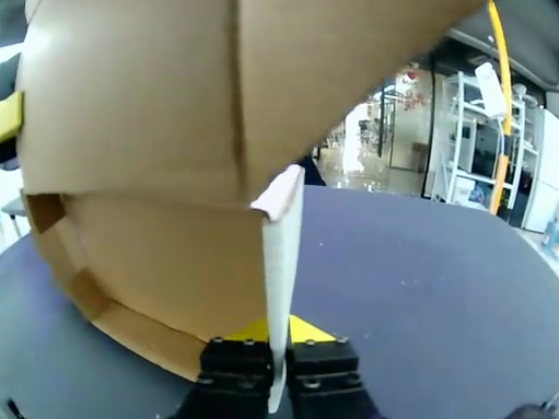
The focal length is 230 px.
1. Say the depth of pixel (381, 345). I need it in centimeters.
Somewhere near 14.8cm.
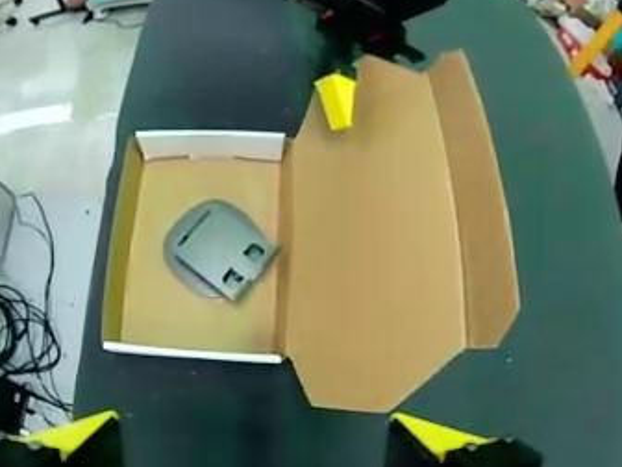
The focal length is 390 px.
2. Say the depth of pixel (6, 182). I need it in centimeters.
Somewhere near 108.0cm.
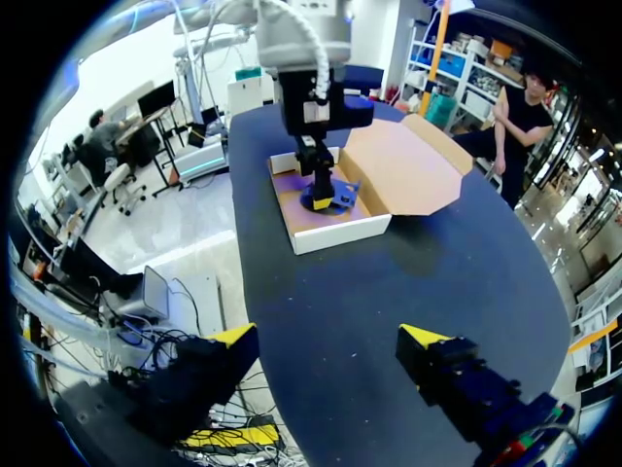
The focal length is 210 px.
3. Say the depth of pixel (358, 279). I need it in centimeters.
Somewhere near 26.5cm.
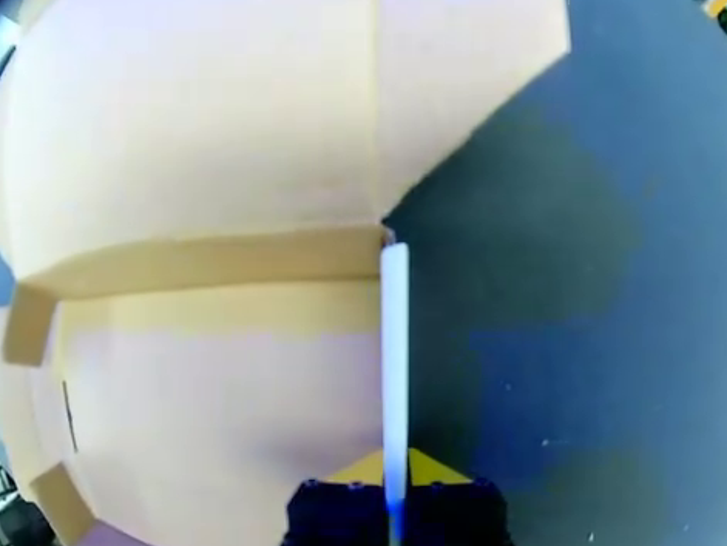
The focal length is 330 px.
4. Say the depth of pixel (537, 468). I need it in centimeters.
Somewhere near 8.9cm.
